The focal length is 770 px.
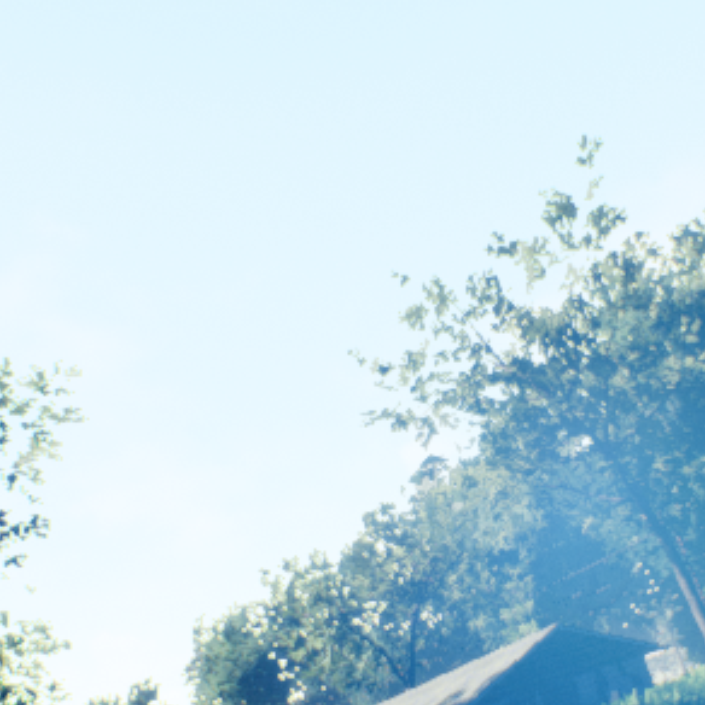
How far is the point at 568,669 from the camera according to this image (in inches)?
1147

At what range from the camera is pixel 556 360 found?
35364mm

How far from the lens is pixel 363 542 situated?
189ft

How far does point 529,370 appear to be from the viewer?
36444mm

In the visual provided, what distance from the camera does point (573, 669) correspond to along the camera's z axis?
29.2 metres

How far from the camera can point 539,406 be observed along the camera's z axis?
3860 centimetres

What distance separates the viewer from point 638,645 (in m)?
31.5
